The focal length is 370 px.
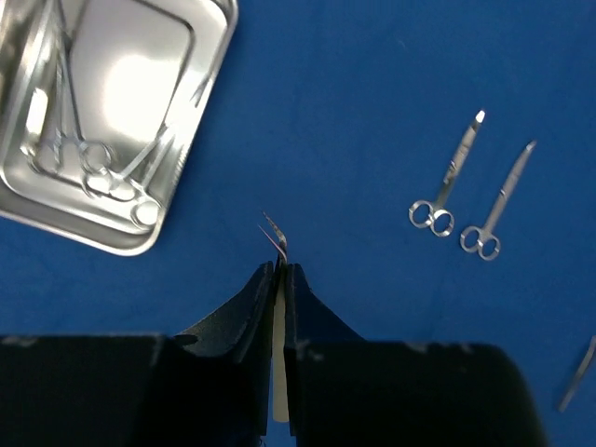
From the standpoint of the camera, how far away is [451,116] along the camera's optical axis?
0.371 meters

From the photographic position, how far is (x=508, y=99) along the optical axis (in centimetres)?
37.6

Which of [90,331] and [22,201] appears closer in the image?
[22,201]

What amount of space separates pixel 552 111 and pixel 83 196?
48.1cm

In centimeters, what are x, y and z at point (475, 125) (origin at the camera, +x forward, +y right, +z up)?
(37.6, 18.5, 10.6)

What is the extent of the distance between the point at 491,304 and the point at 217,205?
32.7cm

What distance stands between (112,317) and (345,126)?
295mm

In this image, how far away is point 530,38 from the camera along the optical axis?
36.8 cm

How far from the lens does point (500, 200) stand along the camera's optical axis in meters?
0.395

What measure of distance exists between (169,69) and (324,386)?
350 millimetres

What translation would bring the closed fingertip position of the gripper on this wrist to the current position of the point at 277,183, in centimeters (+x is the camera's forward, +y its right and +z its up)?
(20.7, -1.4, 6.0)

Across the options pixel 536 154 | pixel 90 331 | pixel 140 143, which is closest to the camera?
pixel 140 143

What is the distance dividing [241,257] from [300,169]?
0.105 metres

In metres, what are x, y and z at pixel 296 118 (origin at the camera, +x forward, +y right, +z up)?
(0.348, 0.000, 0.104)

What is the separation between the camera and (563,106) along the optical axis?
0.387m

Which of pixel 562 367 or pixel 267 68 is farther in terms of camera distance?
pixel 562 367

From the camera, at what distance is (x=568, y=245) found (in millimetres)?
419

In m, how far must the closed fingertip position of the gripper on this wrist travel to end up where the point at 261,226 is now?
0.215

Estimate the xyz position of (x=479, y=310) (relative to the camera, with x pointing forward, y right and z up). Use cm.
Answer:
(41.8, 21.0, -9.5)

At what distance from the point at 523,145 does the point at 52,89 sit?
461 millimetres

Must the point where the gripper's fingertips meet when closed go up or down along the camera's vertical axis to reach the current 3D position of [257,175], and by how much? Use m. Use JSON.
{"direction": "up", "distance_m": 0.067}

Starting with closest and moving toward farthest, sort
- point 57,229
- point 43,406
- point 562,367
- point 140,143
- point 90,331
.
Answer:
1. point 43,406
2. point 57,229
3. point 140,143
4. point 90,331
5. point 562,367

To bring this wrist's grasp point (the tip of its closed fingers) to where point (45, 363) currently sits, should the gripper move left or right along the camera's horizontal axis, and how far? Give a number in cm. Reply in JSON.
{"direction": "left", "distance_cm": 1.7}

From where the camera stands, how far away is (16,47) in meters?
0.298

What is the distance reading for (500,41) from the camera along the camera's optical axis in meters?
0.364

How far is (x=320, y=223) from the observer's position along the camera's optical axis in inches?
14.58

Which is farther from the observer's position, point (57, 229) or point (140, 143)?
point (140, 143)
